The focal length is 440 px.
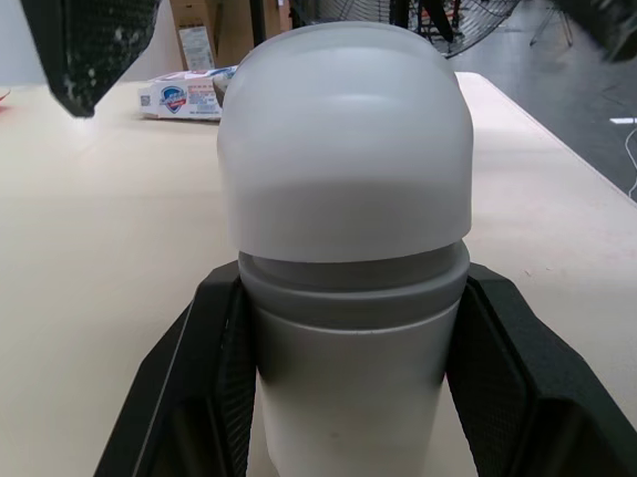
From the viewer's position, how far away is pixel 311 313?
68mm

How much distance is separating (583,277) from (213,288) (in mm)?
179

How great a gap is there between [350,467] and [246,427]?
2.5 centimetres

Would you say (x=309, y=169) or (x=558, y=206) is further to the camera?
(x=558, y=206)

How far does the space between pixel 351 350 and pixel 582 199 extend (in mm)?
238

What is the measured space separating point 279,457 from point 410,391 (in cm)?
3.6

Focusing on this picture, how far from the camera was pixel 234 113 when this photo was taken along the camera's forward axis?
0.235ft

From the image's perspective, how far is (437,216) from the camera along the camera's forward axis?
6.5 centimetres

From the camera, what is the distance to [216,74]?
39.9 centimetres

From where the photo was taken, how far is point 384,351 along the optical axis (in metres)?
0.070

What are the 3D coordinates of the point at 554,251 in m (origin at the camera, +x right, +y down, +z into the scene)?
(0.114, 0.006, 0.210)

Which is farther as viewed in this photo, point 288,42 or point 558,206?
point 558,206

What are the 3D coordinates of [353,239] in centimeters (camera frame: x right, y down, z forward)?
(0.5, 0.0, 6.3)

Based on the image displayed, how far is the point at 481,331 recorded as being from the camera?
2.80 inches

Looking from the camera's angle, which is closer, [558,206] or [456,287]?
[456,287]

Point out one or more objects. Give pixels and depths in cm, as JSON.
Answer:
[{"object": "paler lid", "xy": [346, 147], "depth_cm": 6.2}]

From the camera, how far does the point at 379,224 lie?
0.206ft

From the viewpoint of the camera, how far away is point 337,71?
0.066 meters
